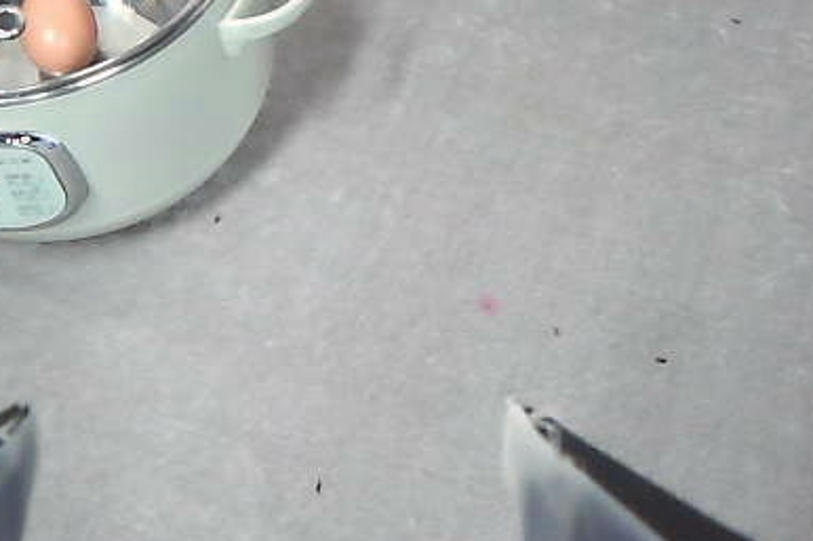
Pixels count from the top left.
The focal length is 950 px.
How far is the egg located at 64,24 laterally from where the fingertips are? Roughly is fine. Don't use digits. Left by twelve centimetres.
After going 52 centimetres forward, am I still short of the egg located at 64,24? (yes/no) No.
